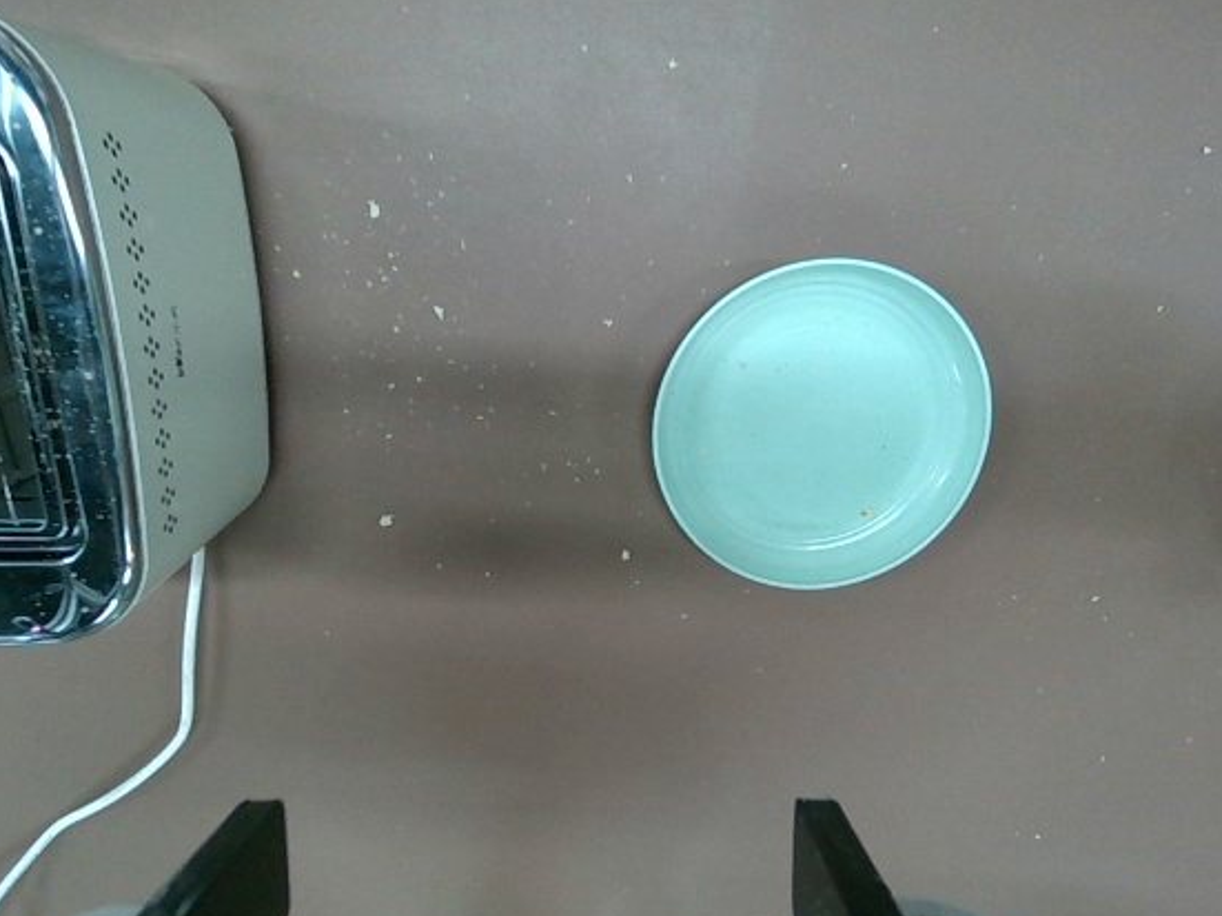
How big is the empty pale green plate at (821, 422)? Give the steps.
True size ≈ 20.1 cm
Edges: (653, 424), (992, 424)
Size in pixels = 992 - 653 = 339 px
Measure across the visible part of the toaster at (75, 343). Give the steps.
True size ≈ 23.6 cm
Edges: (75, 47), (75, 637)
Size in pixels = 637 - 47 = 590 px
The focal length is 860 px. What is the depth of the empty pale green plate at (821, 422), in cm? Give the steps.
Depth = focal length * true size / size in pixels = 860 * 20.1 / 339 = 51.0 cm
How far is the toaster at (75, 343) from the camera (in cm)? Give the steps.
Depth = focal length * true size / size in pixels = 860 * 23.6 / 590 = 34.4 cm
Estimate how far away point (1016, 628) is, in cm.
57.1
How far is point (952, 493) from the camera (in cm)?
52.5
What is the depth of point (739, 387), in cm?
51.1
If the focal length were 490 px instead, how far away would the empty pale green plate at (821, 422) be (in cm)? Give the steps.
Depth = focal length * true size / size in pixels = 490 * 20.1 / 339 = 29.1 cm
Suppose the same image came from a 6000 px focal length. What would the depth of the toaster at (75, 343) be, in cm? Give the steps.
Depth = focal length * true size / size in pixels = 6000 * 23.6 / 590 = 240.0 cm
